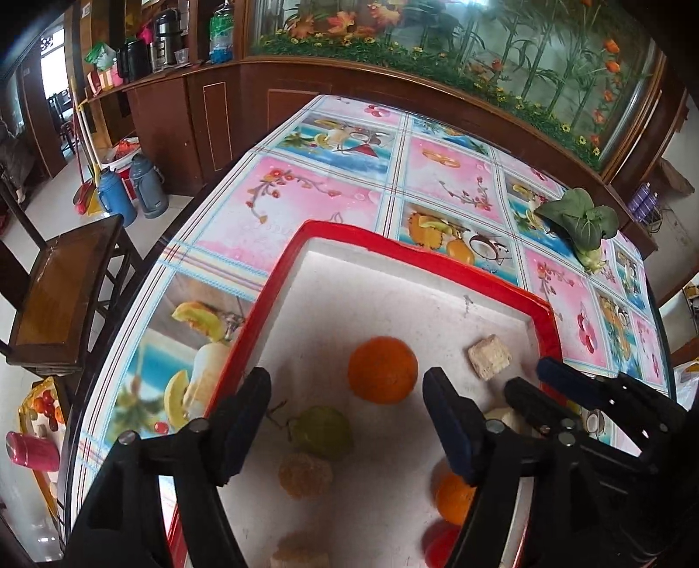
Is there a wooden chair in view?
Yes, on the left.
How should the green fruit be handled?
Grip it gently around its round body, keeping clear of the thin stem.
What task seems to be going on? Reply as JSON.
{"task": "picking up or sorting items in a tray"}
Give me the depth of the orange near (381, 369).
124 millimetres
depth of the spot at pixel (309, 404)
136 millimetres
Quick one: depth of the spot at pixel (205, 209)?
183 millimetres
